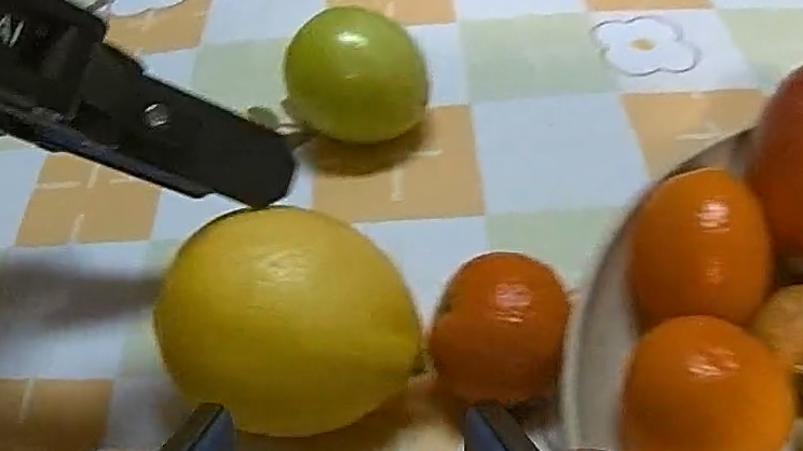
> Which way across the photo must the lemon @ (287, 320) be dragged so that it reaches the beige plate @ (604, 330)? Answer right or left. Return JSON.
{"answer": "right"}
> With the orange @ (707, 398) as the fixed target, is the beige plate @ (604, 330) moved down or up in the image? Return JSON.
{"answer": "down"}
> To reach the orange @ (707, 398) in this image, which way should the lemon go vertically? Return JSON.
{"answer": "down"}
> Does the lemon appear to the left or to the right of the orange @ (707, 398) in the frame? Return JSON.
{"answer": "left"}
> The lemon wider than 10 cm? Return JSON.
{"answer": false}
